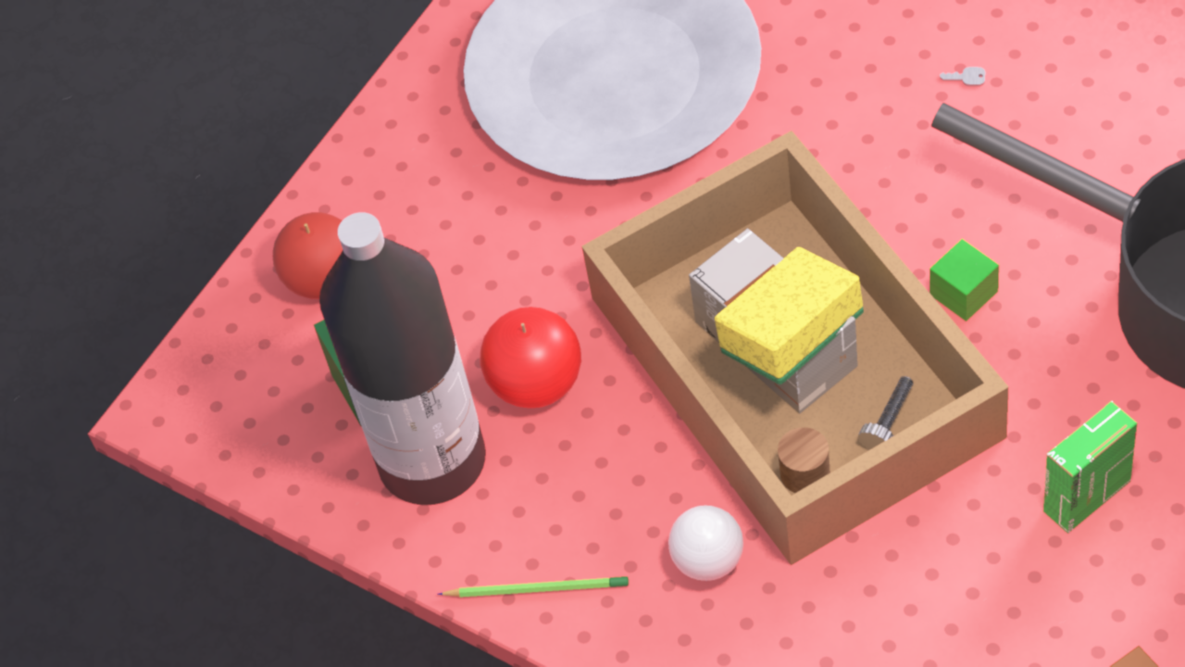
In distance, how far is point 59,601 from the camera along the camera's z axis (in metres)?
2.931

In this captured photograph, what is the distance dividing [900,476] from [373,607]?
3.381 ft

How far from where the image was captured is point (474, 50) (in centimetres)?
228.8

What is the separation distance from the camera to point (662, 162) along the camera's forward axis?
2198 millimetres

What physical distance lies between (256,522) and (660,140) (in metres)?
0.475

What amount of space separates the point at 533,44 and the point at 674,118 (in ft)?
0.503

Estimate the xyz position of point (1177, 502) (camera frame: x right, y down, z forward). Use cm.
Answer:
(44.4, 12.8, 199.1)

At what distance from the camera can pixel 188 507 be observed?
2.981m

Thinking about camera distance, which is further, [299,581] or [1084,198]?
[299,581]

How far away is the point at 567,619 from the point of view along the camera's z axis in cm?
199.4

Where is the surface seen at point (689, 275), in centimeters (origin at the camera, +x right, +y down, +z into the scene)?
(7.6, -4.6, 207.0)

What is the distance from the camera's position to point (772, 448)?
2054 millimetres

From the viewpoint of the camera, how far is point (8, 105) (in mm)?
3344

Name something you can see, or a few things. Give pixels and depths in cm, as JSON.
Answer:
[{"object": "cube", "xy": [964, 280], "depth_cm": 207.7}, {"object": "pencil", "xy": [539, 586], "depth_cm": 200.4}]

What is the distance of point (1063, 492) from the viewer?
1.945m

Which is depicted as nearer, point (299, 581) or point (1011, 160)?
point (1011, 160)

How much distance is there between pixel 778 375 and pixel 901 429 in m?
0.124

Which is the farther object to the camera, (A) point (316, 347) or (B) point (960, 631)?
(A) point (316, 347)
